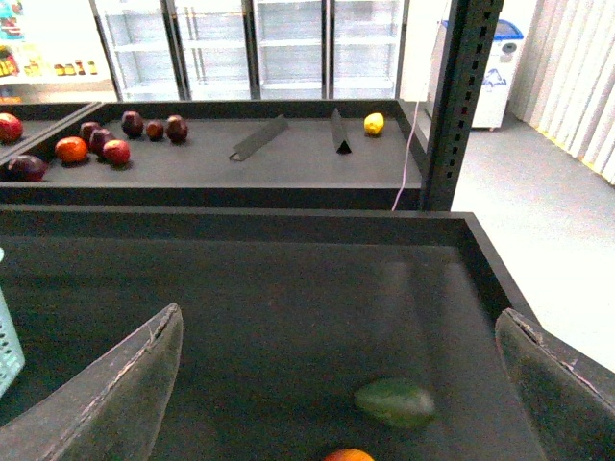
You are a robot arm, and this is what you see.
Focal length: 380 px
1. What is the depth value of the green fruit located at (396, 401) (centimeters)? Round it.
It's roughly 46 cm from the lens.
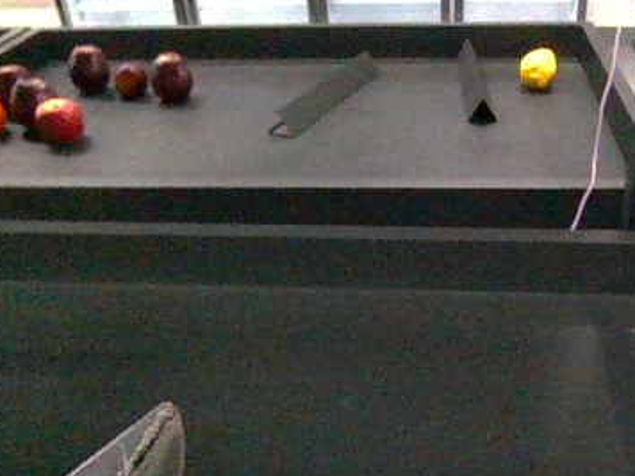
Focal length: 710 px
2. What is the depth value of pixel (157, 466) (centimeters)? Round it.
It's roughly 9 cm from the lens.
